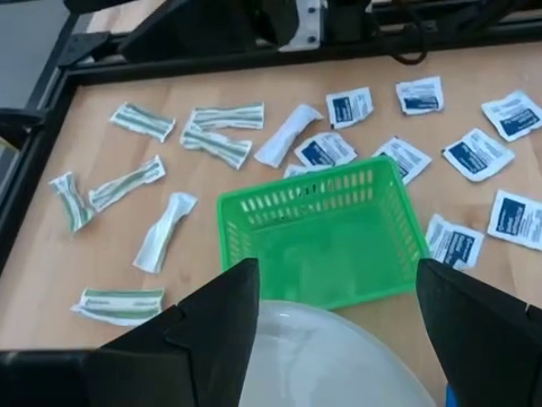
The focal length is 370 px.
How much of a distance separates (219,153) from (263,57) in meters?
0.134

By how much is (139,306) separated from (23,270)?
0.446 ft

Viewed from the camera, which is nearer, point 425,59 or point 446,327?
point 446,327

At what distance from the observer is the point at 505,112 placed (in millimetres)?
345

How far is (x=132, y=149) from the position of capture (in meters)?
0.416

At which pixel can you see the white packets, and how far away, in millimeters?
[519, 218], 297 millimeters

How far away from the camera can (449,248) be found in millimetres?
298

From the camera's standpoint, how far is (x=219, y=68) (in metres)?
0.448

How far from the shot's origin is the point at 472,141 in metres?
0.338

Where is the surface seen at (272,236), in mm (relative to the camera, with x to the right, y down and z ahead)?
(2, 31, 341)

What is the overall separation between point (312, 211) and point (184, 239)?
0.122 metres

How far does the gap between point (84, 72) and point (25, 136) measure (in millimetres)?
103

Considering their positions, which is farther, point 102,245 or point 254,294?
point 102,245

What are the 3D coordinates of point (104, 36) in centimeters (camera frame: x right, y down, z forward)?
(-21.9, -22.0, 50.2)

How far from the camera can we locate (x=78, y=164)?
1.381 ft

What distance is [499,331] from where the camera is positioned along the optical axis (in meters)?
0.064

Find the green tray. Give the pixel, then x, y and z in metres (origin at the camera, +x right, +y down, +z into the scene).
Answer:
[322, 231], at (0.048, 0.025, 0.333)

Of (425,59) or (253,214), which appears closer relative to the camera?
(253,214)

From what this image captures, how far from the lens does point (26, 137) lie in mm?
450
